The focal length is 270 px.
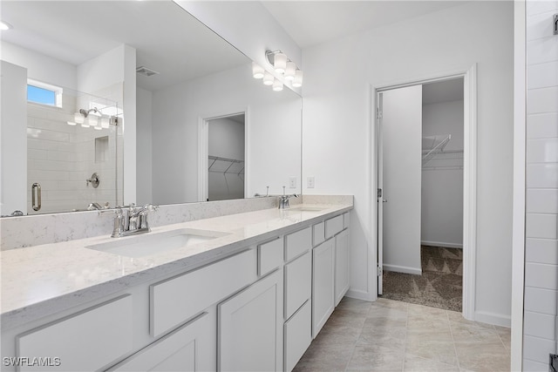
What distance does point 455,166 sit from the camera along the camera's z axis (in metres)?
4.35

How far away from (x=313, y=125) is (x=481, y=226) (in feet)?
5.33

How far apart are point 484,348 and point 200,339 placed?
1.86m

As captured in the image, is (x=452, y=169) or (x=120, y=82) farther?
(x=452, y=169)

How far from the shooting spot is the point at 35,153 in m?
0.86

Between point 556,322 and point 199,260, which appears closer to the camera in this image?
point 199,260

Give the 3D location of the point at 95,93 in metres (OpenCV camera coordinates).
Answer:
(-0.69, -0.35, 1.01)

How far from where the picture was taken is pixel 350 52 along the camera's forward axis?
2.52 meters

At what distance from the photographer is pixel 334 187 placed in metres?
2.57

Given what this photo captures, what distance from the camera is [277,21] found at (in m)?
2.34

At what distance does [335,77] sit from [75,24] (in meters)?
2.10

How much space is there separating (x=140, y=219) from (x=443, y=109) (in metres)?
4.91

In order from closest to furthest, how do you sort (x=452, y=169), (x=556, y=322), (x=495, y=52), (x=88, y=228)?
(x=88, y=228) → (x=556, y=322) → (x=495, y=52) → (x=452, y=169)

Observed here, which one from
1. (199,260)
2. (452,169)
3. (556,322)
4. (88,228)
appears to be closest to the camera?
(199,260)

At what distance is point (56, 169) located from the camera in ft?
2.99

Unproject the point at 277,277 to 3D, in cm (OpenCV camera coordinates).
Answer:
(-1, 40, 118)

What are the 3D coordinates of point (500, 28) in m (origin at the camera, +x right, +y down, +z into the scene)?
(1.62, -1.15, 1.96)

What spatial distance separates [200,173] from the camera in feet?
5.22

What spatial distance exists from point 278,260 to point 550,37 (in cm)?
158

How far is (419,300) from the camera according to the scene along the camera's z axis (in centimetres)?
235

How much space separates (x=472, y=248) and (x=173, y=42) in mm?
2451

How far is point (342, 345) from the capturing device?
1.72 metres

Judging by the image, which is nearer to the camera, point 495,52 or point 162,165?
point 162,165
